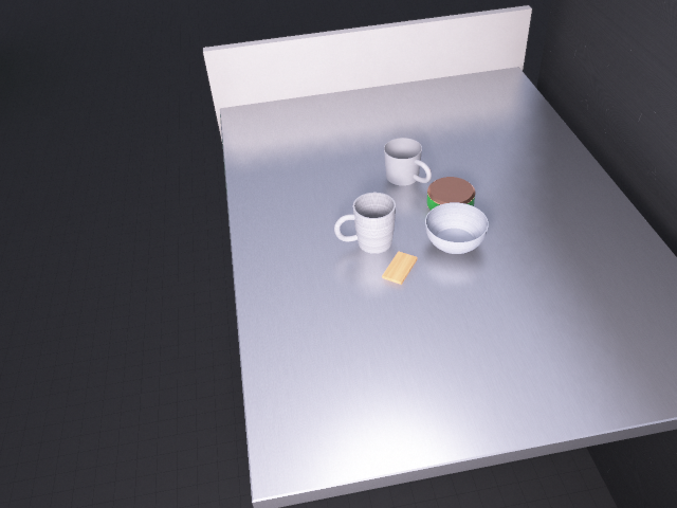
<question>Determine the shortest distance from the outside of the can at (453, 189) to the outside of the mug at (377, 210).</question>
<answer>Around 9 centimetres</answer>
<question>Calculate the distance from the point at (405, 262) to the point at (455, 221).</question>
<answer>Around 13 centimetres</answer>
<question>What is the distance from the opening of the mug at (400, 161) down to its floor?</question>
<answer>Around 6 centimetres</answer>
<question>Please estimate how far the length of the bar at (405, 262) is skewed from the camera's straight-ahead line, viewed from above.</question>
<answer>Around 31 degrees</answer>
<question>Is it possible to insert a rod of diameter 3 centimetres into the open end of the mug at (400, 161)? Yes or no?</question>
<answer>Yes</answer>
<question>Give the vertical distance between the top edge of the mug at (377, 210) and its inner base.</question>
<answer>Around 8 centimetres</answer>
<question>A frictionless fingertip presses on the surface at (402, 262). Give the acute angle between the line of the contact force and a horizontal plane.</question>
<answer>Around 90 degrees</answer>
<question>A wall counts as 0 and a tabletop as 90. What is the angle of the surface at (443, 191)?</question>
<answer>Around 90 degrees</answer>
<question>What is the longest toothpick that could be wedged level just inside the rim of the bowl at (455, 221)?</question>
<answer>Around 10 centimetres</answer>
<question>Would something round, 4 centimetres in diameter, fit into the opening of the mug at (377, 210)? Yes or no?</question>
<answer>Yes</answer>
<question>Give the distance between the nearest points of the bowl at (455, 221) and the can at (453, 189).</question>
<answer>Around 1 centimetre</answer>
